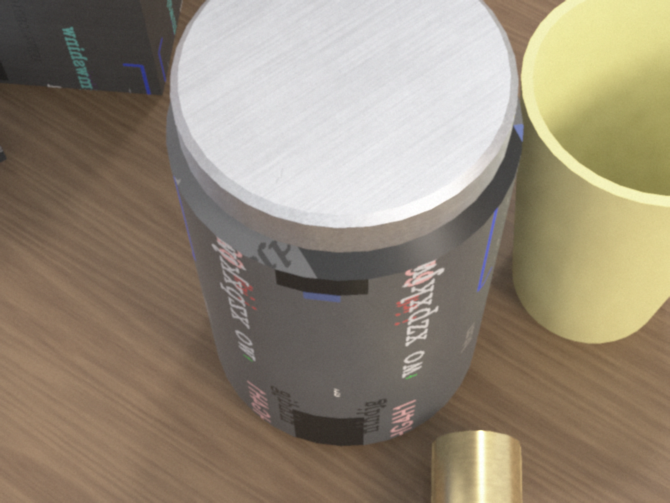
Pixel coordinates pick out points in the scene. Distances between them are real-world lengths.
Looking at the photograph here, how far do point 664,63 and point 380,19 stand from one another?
0.11m

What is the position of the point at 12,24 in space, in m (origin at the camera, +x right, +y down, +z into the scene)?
(-0.112, -0.079, 0.402)

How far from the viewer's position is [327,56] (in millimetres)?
264

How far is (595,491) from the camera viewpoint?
1.174 ft

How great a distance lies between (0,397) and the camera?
14.76 inches

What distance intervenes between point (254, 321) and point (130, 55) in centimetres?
15.5

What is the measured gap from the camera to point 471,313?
314 millimetres

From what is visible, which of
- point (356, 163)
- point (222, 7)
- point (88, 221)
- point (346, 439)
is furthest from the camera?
point (88, 221)

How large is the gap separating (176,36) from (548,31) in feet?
0.60

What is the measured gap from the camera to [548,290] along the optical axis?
35.8cm

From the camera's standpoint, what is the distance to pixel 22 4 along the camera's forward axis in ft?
1.28

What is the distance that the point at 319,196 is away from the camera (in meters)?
0.25

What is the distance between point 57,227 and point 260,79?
16.8 centimetres

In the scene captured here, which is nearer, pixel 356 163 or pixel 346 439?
pixel 356 163

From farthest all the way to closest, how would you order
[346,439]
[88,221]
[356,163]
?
[88,221] > [346,439] > [356,163]

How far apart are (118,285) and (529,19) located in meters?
0.19

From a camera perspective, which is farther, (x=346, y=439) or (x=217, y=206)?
(x=346, y=439)

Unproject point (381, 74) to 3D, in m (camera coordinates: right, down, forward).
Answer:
(0.011, -0.040, 0.261)

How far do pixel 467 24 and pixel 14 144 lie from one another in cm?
21.4

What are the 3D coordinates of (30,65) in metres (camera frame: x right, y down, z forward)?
(-0.112, -0.068, 0.422)

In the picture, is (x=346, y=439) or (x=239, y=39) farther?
(x=346, y=439)

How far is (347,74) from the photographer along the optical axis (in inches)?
10.29

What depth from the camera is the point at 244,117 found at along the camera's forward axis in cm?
25.6
